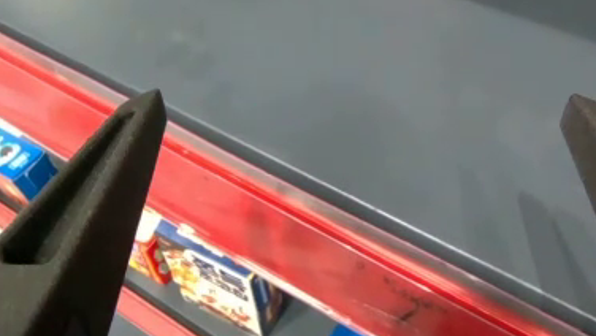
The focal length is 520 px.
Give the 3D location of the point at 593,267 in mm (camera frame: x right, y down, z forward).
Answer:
(103, 34, 176)

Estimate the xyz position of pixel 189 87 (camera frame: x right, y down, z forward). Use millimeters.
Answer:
(-48, -36, 232)

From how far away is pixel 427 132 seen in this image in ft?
0.701

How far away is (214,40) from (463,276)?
0.516ft

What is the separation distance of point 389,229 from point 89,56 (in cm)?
16.1

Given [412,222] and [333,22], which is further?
[333,22]

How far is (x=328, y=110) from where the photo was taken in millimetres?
222

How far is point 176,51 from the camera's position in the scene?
247 mm

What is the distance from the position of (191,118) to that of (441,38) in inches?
4.99

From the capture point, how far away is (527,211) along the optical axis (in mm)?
189

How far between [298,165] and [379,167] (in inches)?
1.26

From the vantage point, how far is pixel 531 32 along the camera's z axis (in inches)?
9.90

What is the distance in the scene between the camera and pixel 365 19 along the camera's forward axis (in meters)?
0.258

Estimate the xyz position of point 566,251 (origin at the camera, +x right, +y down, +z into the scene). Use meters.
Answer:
(0.095, 0.029, 0.180)

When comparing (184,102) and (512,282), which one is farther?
(184,102)

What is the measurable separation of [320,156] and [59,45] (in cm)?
14.2

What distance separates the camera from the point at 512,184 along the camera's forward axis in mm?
197

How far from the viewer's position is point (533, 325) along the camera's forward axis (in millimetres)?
167

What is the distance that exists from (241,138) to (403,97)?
0.240 feet

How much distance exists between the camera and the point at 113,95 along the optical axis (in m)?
0.233

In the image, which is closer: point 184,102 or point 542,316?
point 542,316
